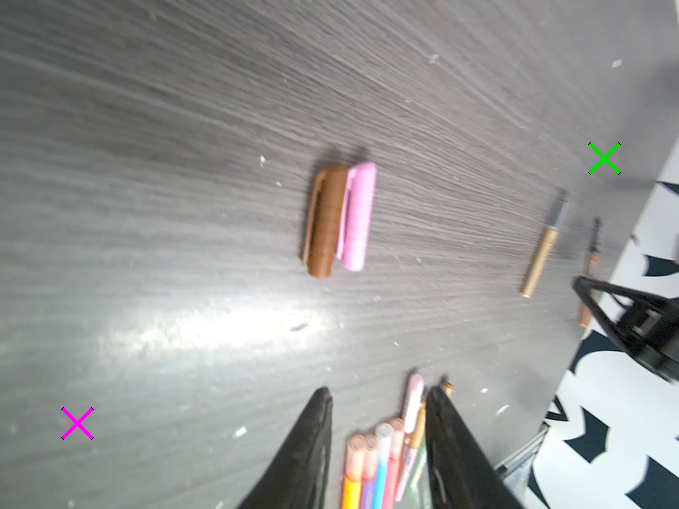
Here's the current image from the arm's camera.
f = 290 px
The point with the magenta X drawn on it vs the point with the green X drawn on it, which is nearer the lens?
point with the magenta X drawn on it
